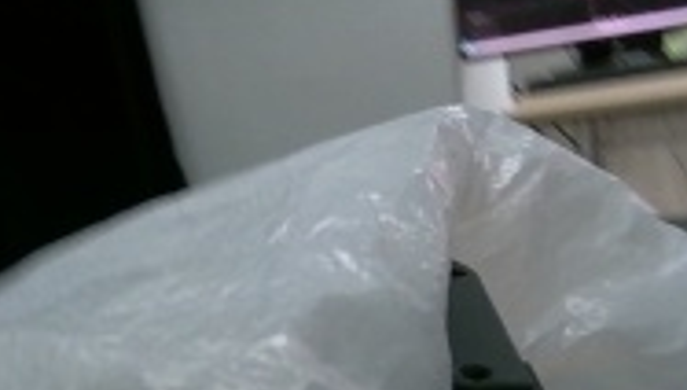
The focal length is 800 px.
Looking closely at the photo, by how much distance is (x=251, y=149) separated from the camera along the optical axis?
196.3cm

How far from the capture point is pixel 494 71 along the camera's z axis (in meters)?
2.158

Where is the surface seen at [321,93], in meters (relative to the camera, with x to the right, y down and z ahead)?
(-0.052, -0.231, 1.888)

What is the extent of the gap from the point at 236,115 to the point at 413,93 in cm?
43.0

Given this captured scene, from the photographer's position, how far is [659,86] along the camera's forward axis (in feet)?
4.917

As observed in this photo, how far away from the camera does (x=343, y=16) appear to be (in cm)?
182.9

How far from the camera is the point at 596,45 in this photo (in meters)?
1.839

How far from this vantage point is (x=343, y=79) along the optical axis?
186.5 centimetres

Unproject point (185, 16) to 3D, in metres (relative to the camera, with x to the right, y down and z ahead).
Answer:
(-0.372, -0.415, 1.917)

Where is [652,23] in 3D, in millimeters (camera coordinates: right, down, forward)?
(658, -361, 1755)

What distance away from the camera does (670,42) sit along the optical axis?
1775mm

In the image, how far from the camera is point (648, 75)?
5.334 feet

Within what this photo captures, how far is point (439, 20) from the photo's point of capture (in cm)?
178.9
